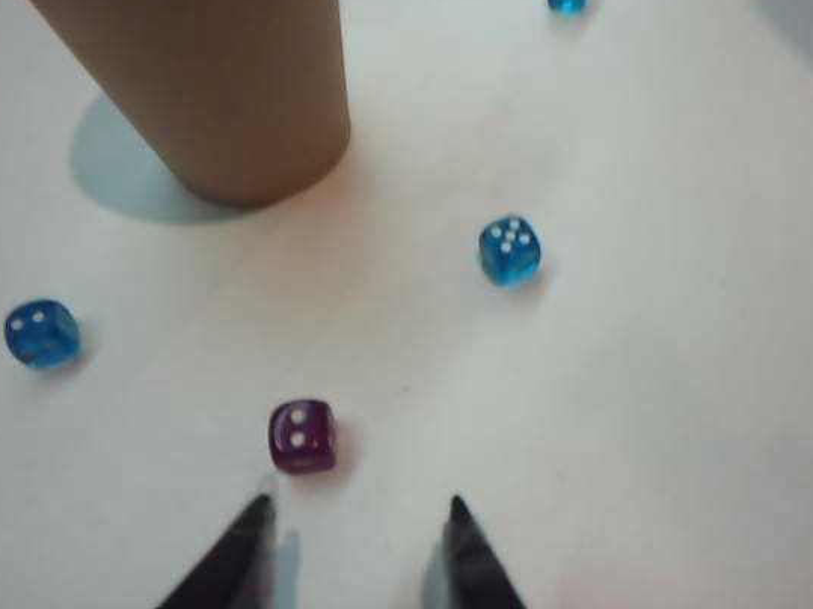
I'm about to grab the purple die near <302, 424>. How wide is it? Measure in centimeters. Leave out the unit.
1.3
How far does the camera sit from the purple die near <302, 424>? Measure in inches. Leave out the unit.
5.4
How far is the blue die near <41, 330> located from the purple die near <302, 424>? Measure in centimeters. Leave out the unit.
6.7
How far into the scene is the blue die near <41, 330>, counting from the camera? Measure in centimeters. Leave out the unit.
15.6
